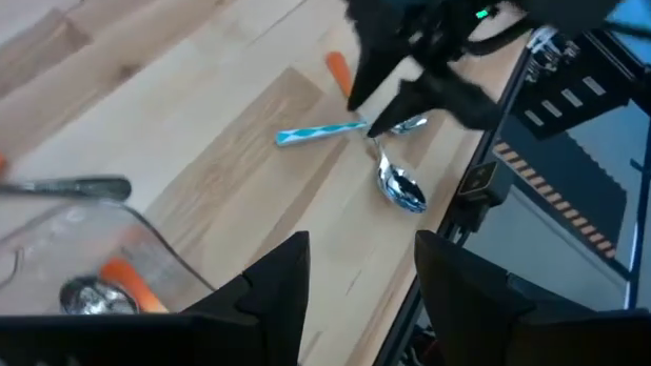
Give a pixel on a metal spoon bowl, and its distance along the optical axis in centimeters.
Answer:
(401, 189), 35.4 centimeters

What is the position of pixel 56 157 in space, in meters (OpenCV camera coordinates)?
(-0.206, -0.020, 0.263)

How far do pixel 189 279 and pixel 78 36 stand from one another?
0.756ft

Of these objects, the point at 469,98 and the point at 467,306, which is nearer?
the point at 467,306

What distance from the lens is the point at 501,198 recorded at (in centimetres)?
34.3

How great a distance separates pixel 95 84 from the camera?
0.29 m

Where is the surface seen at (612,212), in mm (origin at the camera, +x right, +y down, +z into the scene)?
(1631, 171, 1884)

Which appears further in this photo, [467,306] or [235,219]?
[235,219]

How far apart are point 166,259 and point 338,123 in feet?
0.69

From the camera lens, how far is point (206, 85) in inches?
12.82

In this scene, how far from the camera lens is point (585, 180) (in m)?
1.88

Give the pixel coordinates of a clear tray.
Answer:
(150, 262)

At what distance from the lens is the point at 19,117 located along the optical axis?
262mm

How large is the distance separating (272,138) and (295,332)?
0.880ft

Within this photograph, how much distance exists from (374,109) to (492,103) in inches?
6.21

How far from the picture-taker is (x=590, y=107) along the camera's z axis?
2.102 feet

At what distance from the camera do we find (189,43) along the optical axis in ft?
1.09

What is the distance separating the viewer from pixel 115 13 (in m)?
0.32

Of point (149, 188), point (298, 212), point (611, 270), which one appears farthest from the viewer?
point (611, 270)
